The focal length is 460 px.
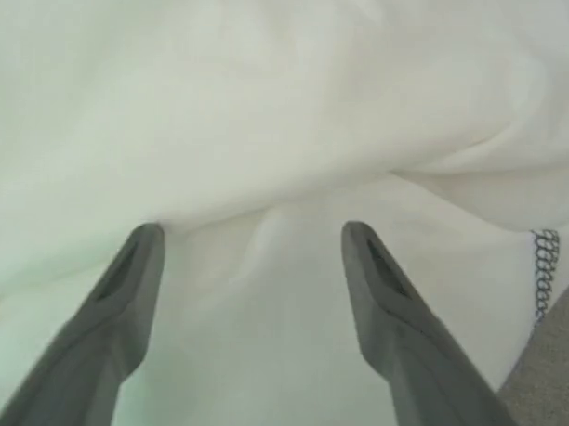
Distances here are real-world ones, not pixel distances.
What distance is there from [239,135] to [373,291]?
2.64 inches

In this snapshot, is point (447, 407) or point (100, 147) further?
point (100, 147)

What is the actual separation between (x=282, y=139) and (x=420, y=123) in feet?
0.140

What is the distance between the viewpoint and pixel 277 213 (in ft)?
0.442

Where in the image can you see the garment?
[237,52]

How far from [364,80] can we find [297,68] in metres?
0.022

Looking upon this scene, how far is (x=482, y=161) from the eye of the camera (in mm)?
143

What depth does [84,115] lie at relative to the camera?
13.6 centimetres

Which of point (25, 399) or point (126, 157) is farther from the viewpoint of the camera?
point (126, 157)

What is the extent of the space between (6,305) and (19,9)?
9.2cm

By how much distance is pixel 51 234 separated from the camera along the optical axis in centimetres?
12.2

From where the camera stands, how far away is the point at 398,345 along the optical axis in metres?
0.076

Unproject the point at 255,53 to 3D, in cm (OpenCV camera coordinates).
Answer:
(-1.0, -5.1, 14.2)

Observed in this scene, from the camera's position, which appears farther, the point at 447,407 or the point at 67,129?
the point at 67,129

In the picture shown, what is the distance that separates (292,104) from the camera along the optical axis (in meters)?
0.136

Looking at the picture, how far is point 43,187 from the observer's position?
127mm

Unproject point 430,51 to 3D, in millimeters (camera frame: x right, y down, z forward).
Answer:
(48, -54, 151)

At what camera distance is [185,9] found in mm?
145
